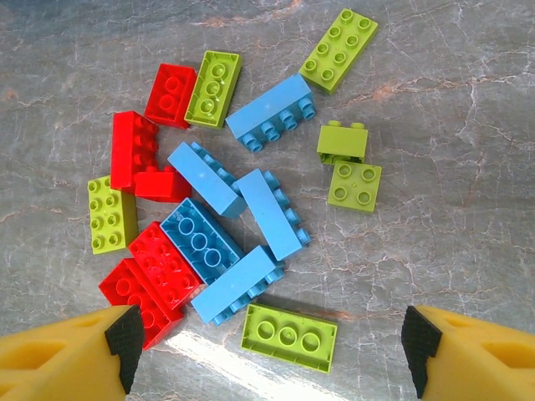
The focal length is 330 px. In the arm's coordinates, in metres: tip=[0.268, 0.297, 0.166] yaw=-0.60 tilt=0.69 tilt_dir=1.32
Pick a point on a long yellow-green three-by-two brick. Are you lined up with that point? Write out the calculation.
Long yellow-green three-by-two brick: at (288, 337)
Going straight down, the gripper lands at: (328, 283)
Gap right in the image ≈ -0.028 m
Gap up in the image ≈ -0.036 m
Image right, in the arm's axes = (cos(yaw), sin(yaw)) = (cos(-0.60), sin(-0.60)) = (0.825, -0.565)
Image up, in the arm's axes = (-sin(yaw), cos(yaw)) = (0.565, 0.825)
Move = gap right × image right + gap up × image up = -0.028 × (0.825, -0.565) + (-0.036) × (0.565, 0.825) = (-0.043, -0.014) m
Target = tip + move = (0.268, 0.297) + (-0.043, -0.014) = (0.225, 0.283) m
Distance to move = √((-0.043)² + (-0.014)²) = 0.045 m
Lined up (within 0.02 m)? 0.045 ≥ 0.02, so no
